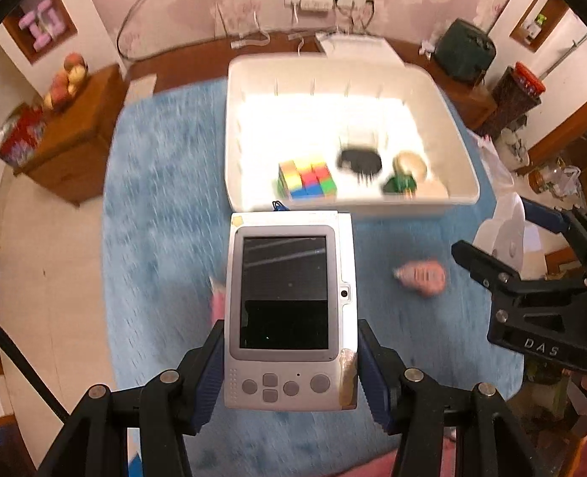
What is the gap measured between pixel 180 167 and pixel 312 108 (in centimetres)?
22.1

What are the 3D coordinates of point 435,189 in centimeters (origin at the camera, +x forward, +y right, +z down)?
(33.0, 20.5, -7.4)

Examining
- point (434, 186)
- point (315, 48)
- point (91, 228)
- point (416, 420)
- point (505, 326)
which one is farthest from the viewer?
point (91, 228)

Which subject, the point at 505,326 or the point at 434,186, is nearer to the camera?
the point at 505,326

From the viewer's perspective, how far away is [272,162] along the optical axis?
34.7 centimetres

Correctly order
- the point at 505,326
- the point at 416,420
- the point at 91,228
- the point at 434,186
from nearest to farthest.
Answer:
the point at 416,420
the point at 505,326
the point at 434,186
the point at 91,228

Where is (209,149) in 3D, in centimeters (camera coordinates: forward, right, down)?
(35.0, -12.1, -13.1)

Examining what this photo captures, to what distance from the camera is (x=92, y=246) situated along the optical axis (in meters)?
0.94

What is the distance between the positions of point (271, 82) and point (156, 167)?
21.7 centimetres

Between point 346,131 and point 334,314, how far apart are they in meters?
0.35

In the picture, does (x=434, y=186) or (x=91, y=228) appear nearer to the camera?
(x=434, y=186)

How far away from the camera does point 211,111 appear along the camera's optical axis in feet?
1.21

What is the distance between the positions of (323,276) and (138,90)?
3.543 ft

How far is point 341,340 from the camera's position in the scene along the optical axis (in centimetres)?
9.1

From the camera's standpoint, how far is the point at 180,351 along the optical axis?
10.87 inches

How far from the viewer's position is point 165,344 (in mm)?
277

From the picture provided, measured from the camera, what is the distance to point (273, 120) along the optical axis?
0.37 metres

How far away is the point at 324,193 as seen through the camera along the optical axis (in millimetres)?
283

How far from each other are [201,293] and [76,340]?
1110 mm

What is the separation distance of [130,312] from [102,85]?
0.90 m

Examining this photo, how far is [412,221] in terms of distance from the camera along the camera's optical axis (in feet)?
1.11

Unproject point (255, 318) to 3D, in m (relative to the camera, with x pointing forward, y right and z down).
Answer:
(0.089, -0.014, 0.028)
